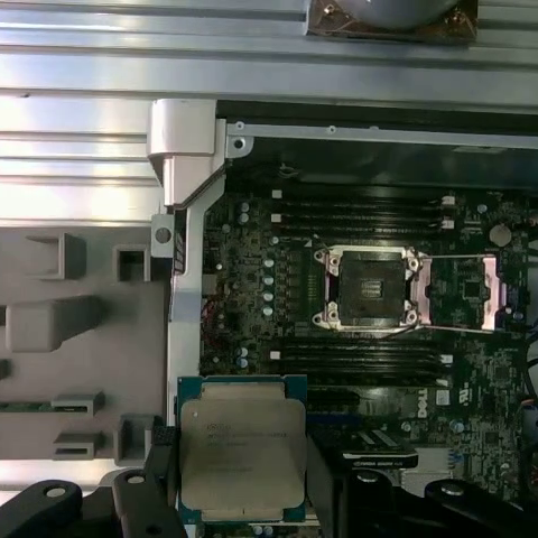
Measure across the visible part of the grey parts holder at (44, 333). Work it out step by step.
Actual size ≈ 20.4 cm
Opposite edges: (38, 228), (40, 457)
Apparent size = sqrt((40 - 38)^2 + (457 - 228)^2) = 229 px
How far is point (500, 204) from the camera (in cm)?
39.5
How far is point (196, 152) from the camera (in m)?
0.237
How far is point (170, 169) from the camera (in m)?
0.244
